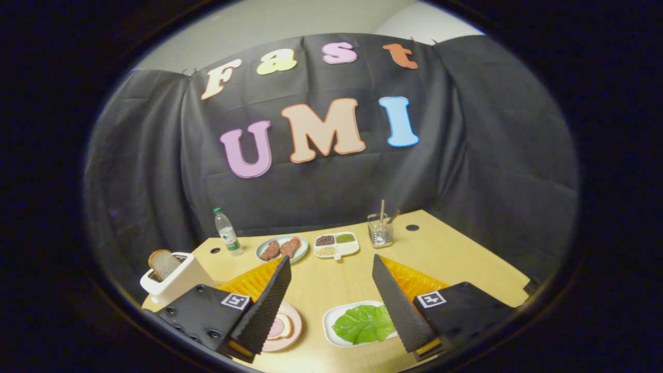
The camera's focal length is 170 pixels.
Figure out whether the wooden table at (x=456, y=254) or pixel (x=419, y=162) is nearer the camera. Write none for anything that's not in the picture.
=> The wooden table at (x=456, y=254).
